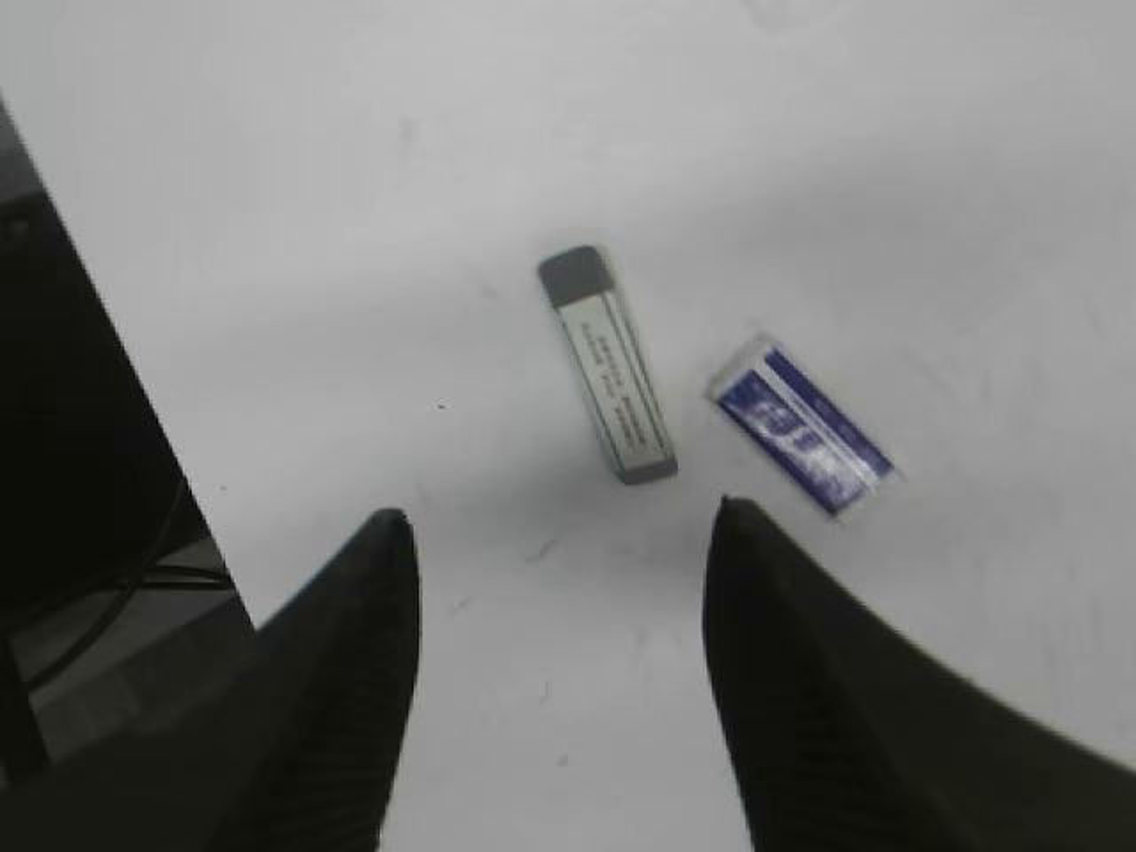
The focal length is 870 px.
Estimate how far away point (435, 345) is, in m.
0.23
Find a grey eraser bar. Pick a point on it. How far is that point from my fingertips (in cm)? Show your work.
Where the fingertips would meet: pixel (563, 576), depth ≈ 12.1 cm
Grey eraser bar: pixel (607, 364), depth ≈ 21.5 cm
Forward = object depth - fingertip depth = 21.5 - 12.1 = 9.4 cm
Right of the fingertips ≈ 1.0 cm
Down from the fingertips ≈ -3.3 cm
Total distance = √(forward² + right² + down²) = √(9.4² + 1.0² + (-3.3)²) = 10.0 cm
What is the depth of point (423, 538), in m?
0.25
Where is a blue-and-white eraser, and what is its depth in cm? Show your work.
Location: (803, 428)
Edge pixels: (729, 359), (865, 495)
Size in pixels = √((865 - 729)² + (495 - 359)²) = 192 px
Real size ≈ 4.7 cm
Distance from the camera = focal length · real size / size in pixels = 870 · 4.7 / 192 = 21.3 cm
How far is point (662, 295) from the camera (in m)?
0.22
